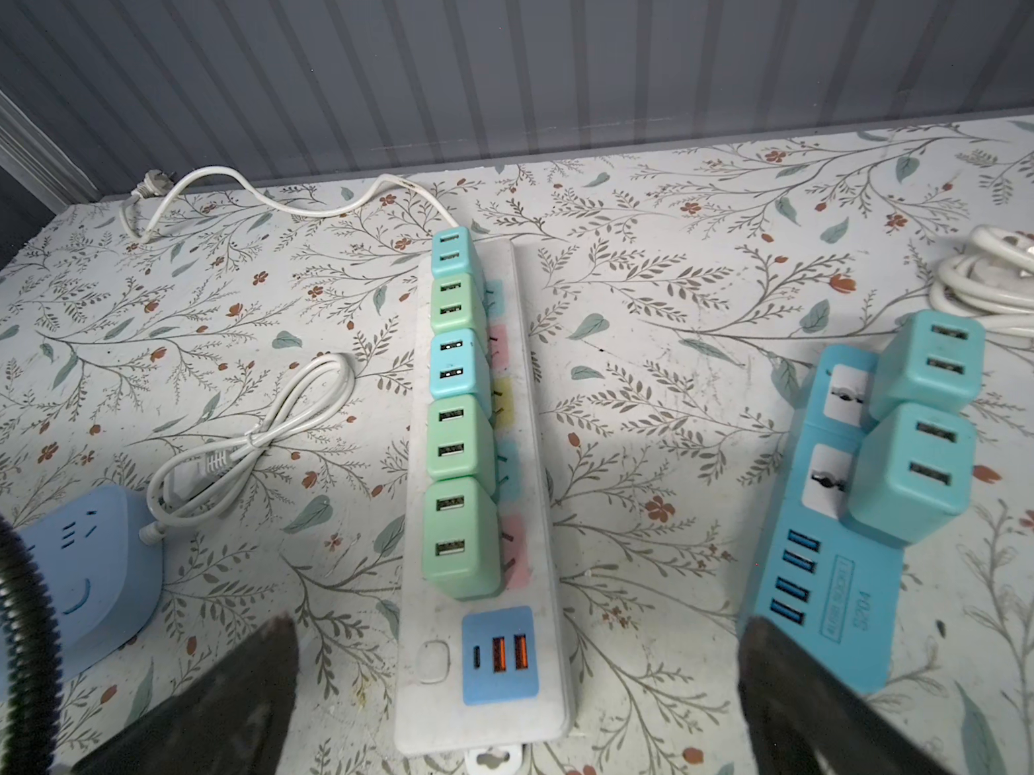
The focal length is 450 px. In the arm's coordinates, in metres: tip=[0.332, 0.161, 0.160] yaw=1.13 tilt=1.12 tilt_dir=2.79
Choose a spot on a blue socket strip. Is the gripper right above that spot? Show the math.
Blue socket strip: pixel (861, 583)
Going straight down, the gripper lands at: (566, 690)
Error right in the picture ≈ 0.128 m
Error up in the picture ≈ 0.032 m
Picture right, in the arm's axes = (cos(yaw), sin(yaw)) = (cos(1.13), sin(1.13)) = (0.427, 0.904)
Picture up, in the arm's axes = (-sin(yaw), cos(yaw)) = (-0.904, 0.427)
Move = error right × picture right + error up × picture up = 0.128 × (0.427, 0.904) + 0.032 × (-0.904, 0.427) = (0.026, 0.129) m
New position = tip + move = (0.332, 0.161) + (0.026, 0.129) = (0.358, 0.290) m
Distance to move = √(0.026² + 0.129²) = 0.132 m
Lined up (within 0.02 m)? 0.132 ≥ 0.02, so no
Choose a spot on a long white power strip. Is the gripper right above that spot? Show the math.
Long white power strip: pixel (536, 411)
Going straight down, the gripper lands at: (566, 690)
Error right in the picture ≈ -0.009 m
Error up in the picture ≈ 0.136 m
Picture right, in the arm's axes = (cos(yaw), sin(yaw)) = (cos(1.13), sin(1.13)) = (0.427, 0.904)
Picture up, in the arm's axes = (-sin(yaw), cos(yaw)) = (-0.904, 0.427)
Move = error right × picture right + error up × picture up = -0.009 × (0.427, 0.904) + 0.136 × (-0.904, 0.427) = (-0.127, 0.050) m
New position = tip + move = (0.332, 0.161) + (-0.127, 0.050) = (0.205, 0.211) m
Distance to move = √((-0.127)² + 0.050²) = 0.136 m
Lined up (within 0.02 m)? 0.136 ≥ 0.02, so no
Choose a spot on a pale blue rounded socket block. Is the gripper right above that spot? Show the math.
Pale blue rounded socket block: pixel (71, 562)
Going straight down, the gripper lands at: (566, 690)
Error right in the picture ≈ -0.298 m
Error up in the picture ≈ 0.067 m
Picture right, in the arm's axes = (cos(yaw), sin(yaw)) = (cos(1.13), sin(1.13)) = (0.427, 0.904)
Picture up, in the arm's axes = (-sin(yaw), cos(yaw)) = (-0.904, 0.427)
Move = error right × picture right + error up × picture up = -0.298 × (0.427, 0.904) + 0.067 × (-0.904, 0.427) = (-0.188, -0.241) m
New position = tip + move = (0.332, 0.161) + (-0.188, -0.241) = (0.144, -0.080) m
Distance to move = √((-0.188)² + (-0.241)²) = 0.306 m
Lined up (within 0.02 m)? 0.306 ≥ 0.02, so no
